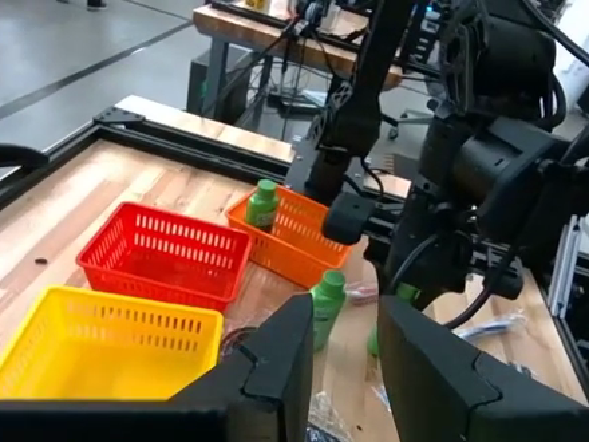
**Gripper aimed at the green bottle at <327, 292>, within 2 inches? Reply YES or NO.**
NO

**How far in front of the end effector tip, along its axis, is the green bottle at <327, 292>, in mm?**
Looks like 278 millimetres.

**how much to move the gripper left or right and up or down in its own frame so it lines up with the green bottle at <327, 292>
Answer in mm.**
You'd move 10 millimetres right and 128 millimetres down.

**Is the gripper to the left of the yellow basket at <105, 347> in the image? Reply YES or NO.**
NO

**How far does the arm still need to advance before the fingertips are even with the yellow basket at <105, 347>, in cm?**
The yellow basket at <105, 347> is 24.2 centimetres ahead.

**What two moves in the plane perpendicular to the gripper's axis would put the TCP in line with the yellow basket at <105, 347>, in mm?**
Go 194 millimetres left and 167 millimetres down.

